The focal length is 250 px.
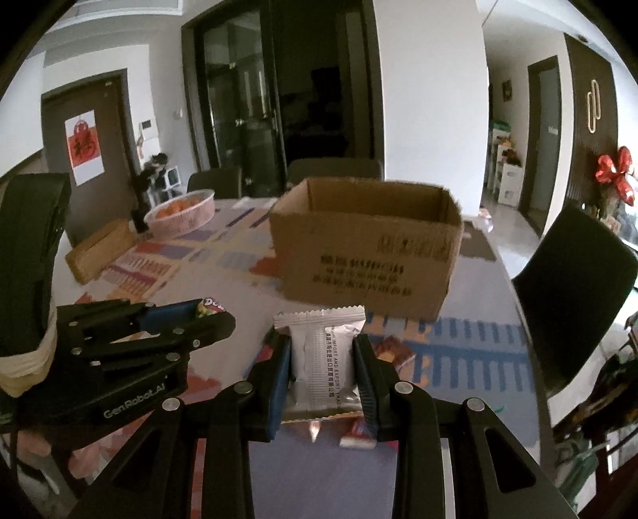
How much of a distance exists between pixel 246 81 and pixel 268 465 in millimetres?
2065

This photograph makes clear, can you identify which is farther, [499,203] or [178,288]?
[499,203]

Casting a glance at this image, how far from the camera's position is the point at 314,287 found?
0.343 meters

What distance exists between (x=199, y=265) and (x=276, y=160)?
4.764 feet

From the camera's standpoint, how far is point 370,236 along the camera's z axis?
26.5 centimetres

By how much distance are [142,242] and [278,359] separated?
2.697ft

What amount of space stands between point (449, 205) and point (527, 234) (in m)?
2.713

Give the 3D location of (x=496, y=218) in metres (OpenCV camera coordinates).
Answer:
(2.059, -0.651, 2.329)

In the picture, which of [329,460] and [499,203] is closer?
[329,460]

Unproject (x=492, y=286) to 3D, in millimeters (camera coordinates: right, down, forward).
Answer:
(301, 23, 361)

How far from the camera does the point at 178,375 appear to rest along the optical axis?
8.4cm

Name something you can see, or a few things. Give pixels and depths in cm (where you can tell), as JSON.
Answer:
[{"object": "white sachet", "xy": [323, 359], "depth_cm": 10.5}, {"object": "flat wooden box", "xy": [100, 250]}]

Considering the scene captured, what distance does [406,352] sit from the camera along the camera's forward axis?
0.898 feet

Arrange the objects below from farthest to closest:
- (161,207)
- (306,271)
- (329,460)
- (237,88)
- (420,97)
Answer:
(237,88) > (420,97) > (161,207) > (306,271) > (329,460)

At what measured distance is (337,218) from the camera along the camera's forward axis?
10.42 inches

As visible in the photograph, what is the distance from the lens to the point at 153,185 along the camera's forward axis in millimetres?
1852

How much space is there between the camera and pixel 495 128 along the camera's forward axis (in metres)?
2.602

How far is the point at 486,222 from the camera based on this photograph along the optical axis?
167.5cm
